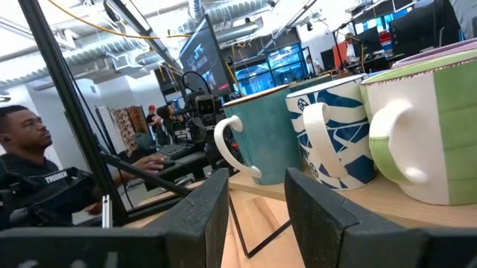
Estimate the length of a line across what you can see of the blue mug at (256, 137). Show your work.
True span ≈ 12.2 cm
Opposite edges: (249, 95), (264, 184)
Span in pixels = √((264 - 249)² + (184 - 95)²) = 90 px
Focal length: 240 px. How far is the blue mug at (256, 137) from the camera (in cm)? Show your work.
Depth = focal length × true span / span in pixels = 240 × 12.2 / 90 = 32.5 cm
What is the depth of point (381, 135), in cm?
15.2
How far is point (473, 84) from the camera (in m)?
0.142
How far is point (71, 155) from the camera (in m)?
4.692
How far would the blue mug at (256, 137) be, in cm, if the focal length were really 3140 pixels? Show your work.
Depth = focal length × true span / span in pixels = 3140 × 12.2 / 90 = 425.6 cm
